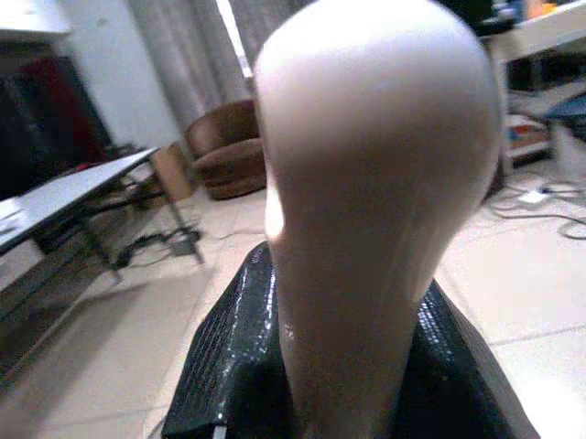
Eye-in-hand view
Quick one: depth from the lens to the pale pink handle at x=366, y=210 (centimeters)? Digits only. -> 5
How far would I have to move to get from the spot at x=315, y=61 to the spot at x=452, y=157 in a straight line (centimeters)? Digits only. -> 2
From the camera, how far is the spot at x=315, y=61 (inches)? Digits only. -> 2
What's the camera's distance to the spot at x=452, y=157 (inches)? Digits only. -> 2
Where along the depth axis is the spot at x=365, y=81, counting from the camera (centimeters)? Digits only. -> 5
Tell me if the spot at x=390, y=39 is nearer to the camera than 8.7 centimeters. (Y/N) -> Y
